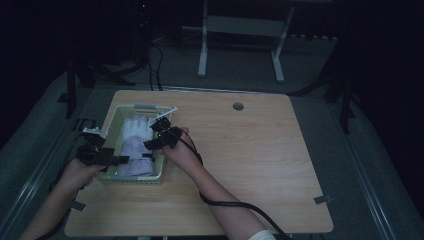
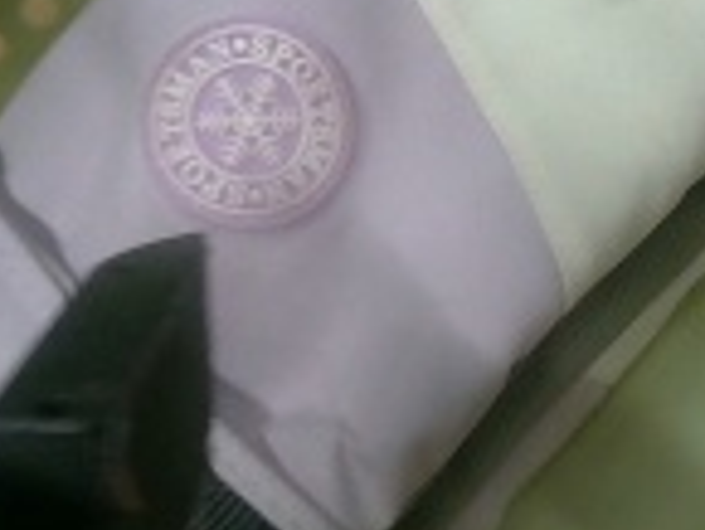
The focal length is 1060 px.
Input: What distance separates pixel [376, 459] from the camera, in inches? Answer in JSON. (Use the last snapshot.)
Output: {"estimate_in": 4.9}
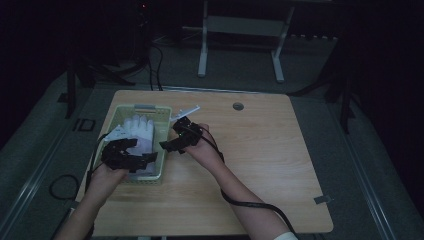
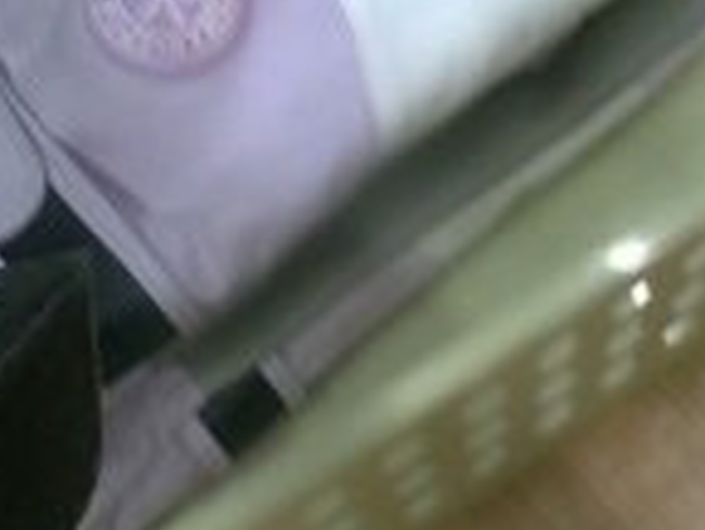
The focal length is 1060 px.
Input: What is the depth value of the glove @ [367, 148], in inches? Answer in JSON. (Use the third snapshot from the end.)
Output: {"estimate_in": 5.4}
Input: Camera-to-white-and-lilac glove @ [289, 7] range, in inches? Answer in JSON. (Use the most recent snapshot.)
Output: {"estimate_in": 7.7}
